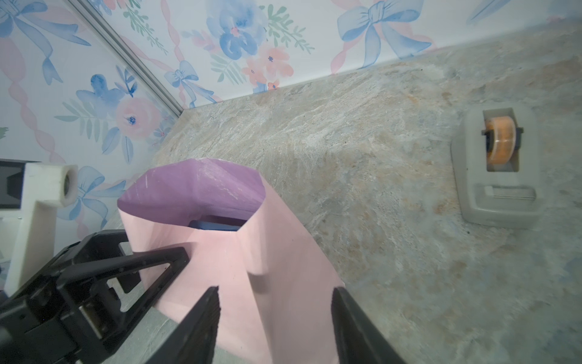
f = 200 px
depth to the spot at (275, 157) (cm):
40.2
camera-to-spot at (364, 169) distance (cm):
30.5
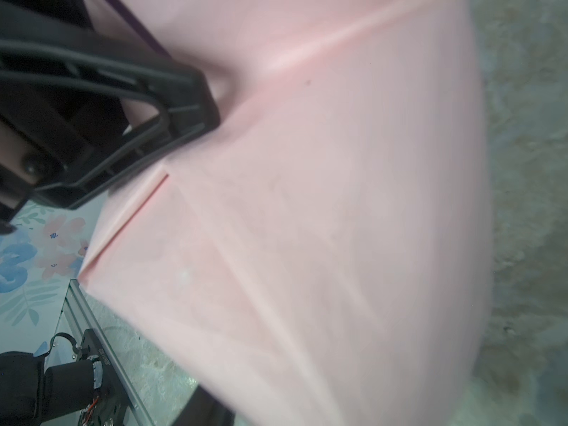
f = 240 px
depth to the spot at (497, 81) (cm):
14.6
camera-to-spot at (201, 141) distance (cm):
6.9
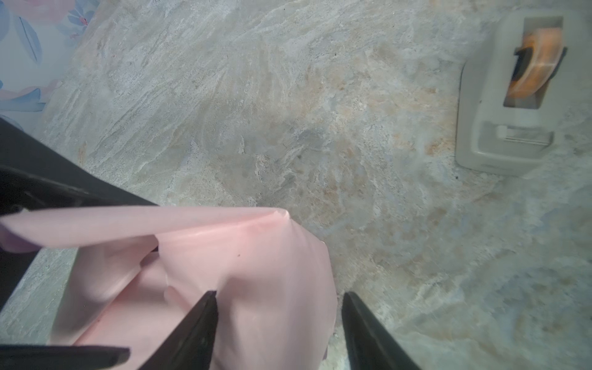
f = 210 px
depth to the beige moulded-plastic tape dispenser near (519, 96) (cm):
16.4
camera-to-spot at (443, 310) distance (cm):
17.3
